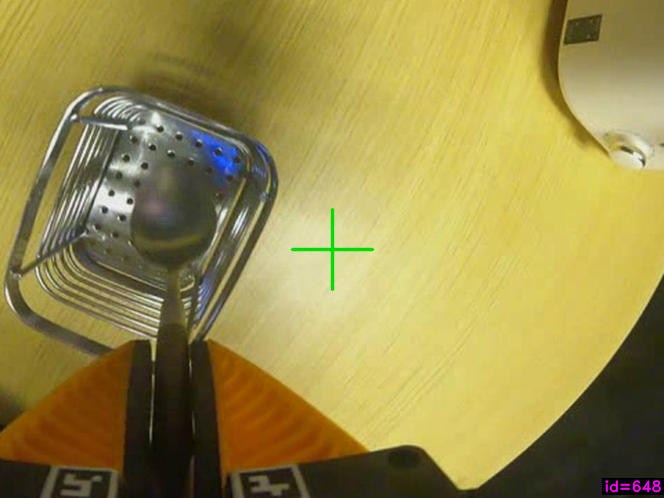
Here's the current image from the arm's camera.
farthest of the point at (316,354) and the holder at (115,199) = the point at (316,354)
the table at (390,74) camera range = 23 cm
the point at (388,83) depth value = 23 cm
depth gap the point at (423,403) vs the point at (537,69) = 4 cm
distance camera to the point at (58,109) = 20 cm
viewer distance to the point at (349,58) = 22 cm
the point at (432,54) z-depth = 23 cm
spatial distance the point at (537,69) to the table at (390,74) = 11 cm
